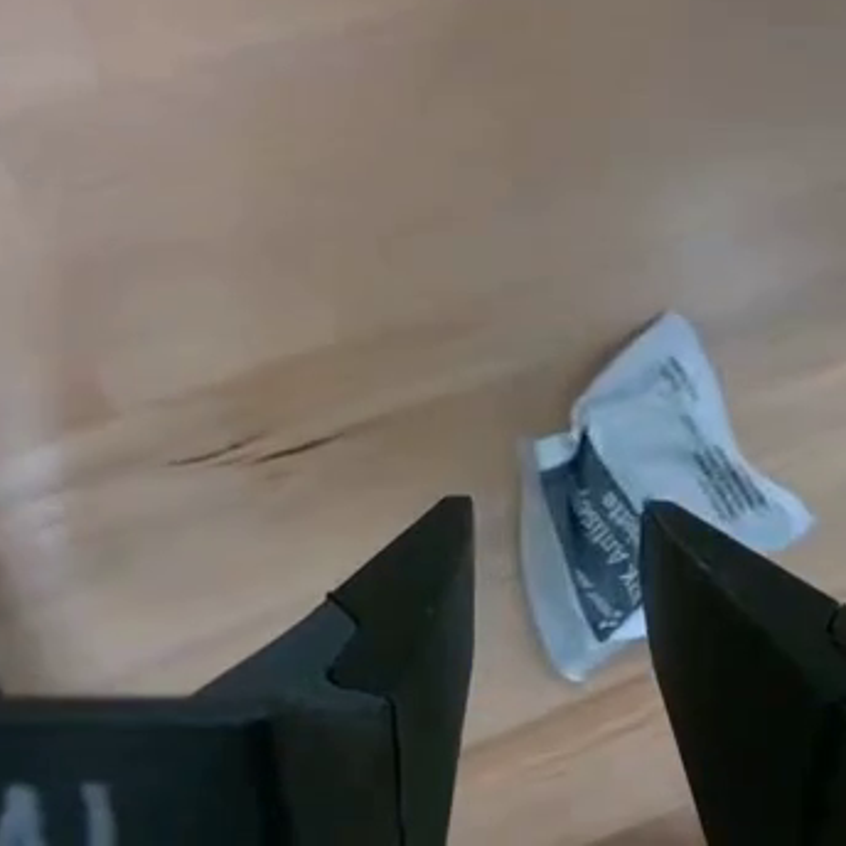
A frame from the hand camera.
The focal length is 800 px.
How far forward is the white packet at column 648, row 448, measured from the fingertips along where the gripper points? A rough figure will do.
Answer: The axial distance from the jaws to the white packet at column 648, row 448 is 32 mm.
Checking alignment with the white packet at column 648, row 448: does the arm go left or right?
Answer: Aligning the TCP with the white packet at column 648, row 448 requires a shift to the right.
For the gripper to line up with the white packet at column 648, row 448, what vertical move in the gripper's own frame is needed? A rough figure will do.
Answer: In the tool frame, the up-or-down offset from the tool line to the white packet at column 648, row 448 is 2 mm up.
